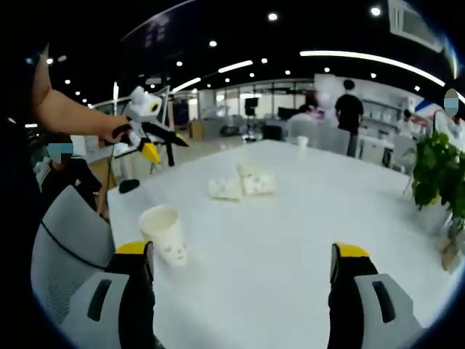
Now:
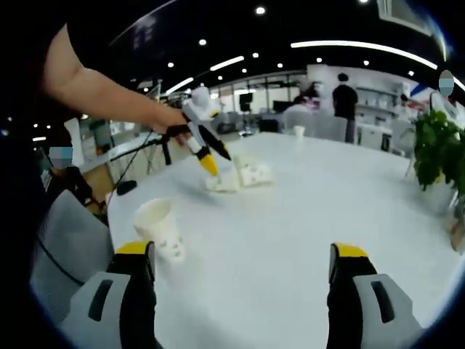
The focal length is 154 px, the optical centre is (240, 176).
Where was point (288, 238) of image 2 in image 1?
[286, 250]
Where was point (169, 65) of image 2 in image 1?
[178, 63]
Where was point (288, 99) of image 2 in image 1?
[293, 107]
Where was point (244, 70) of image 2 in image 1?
[252, 75]
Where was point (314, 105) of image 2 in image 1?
[318, 114]
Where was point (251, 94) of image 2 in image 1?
[256, 99]
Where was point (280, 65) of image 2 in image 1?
[287, 72]
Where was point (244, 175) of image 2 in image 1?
[247, 185]
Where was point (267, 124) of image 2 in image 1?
[271, 131]
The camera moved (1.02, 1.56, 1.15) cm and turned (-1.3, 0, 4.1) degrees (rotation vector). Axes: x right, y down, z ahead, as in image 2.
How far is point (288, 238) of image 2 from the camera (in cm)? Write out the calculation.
In image 1: (286, 250)
Lens distortion: too large to triangulate
Depth ≈ 25.4 cm
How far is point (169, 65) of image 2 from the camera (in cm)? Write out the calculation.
In image 1: (178, 63)
Lens distortion: too large to triangulate
Depth ≈ 331.4 cm
